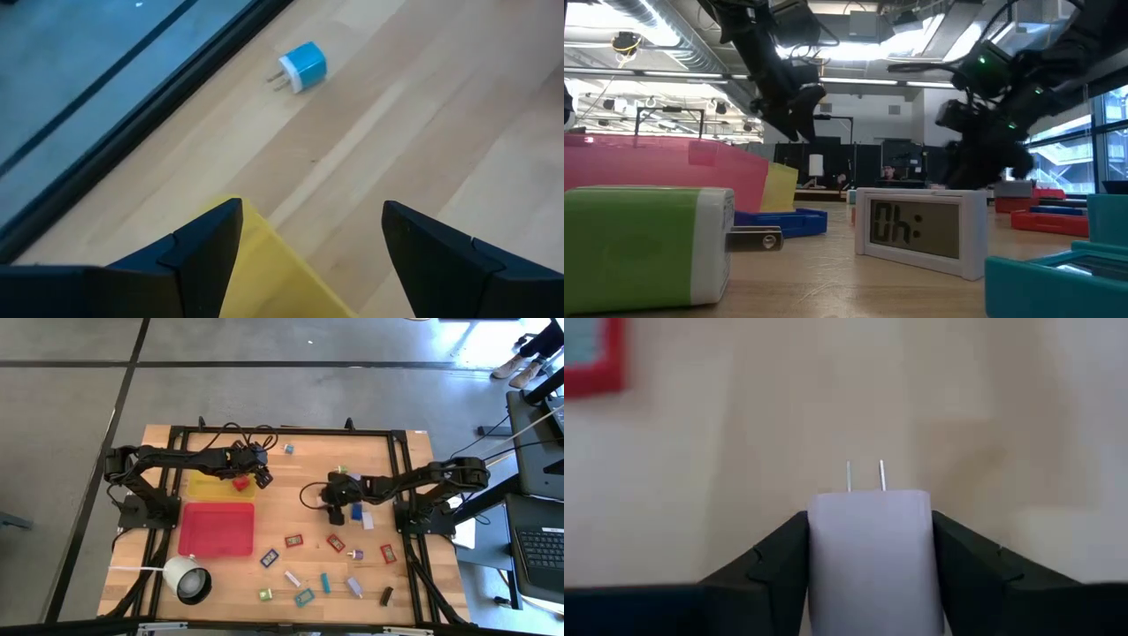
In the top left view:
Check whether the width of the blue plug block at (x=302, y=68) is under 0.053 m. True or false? True.
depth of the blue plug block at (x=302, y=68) The depth is 24.3 cm.
